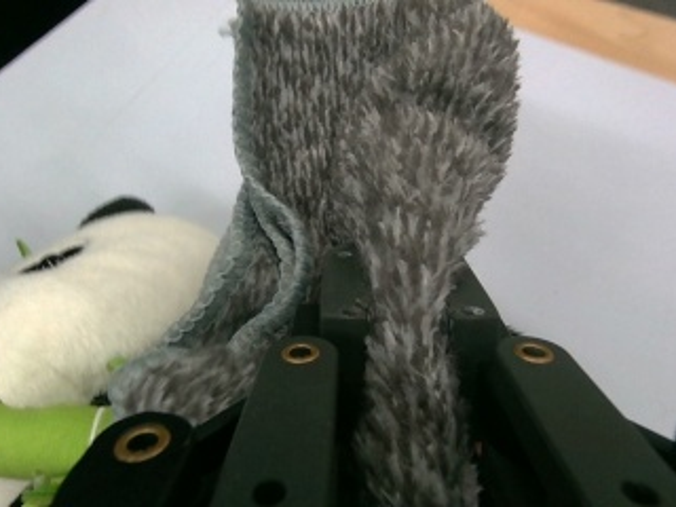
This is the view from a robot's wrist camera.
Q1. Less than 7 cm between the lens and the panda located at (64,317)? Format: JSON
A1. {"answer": false}

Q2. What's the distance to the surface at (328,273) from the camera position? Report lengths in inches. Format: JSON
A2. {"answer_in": 3.6}

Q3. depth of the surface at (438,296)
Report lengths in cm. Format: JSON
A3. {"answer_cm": 8.0}

